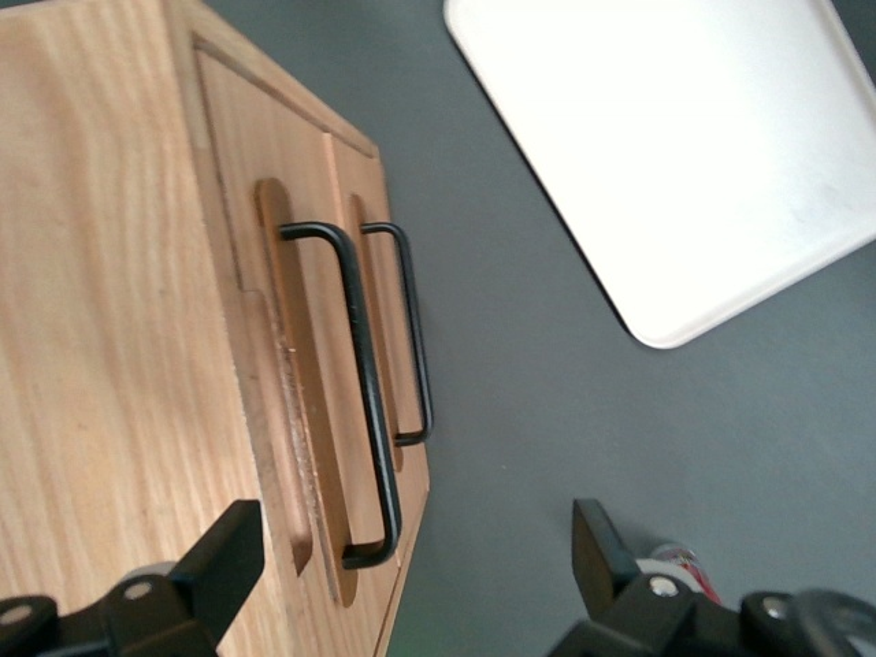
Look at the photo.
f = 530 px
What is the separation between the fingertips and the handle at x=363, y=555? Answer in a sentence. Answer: The Euclidean distance from the gripper fingertips to the handle at x=363, y=555 is 11.8 centimeters.
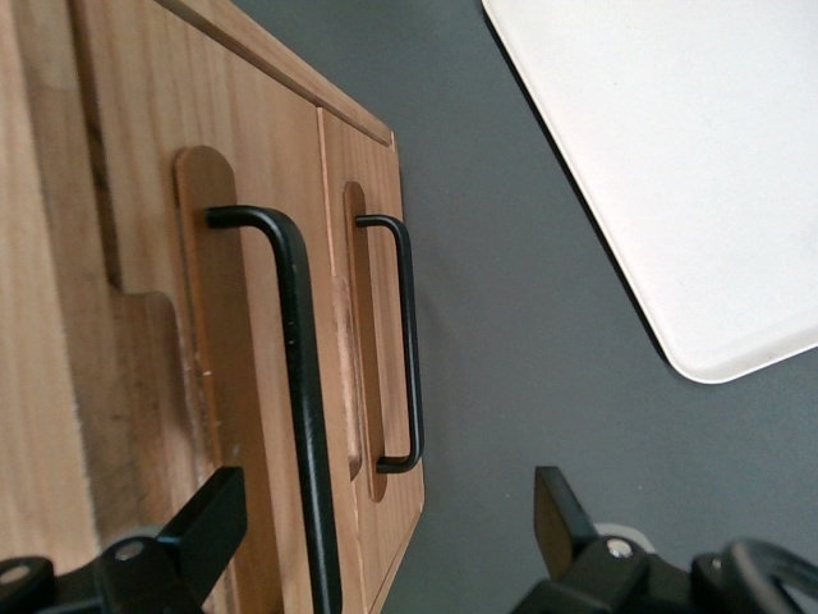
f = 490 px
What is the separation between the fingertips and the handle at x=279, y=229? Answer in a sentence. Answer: The Euclidean distance from the gripper fingertips to the handle at x=279, y=229 is 8.8 centimeters.
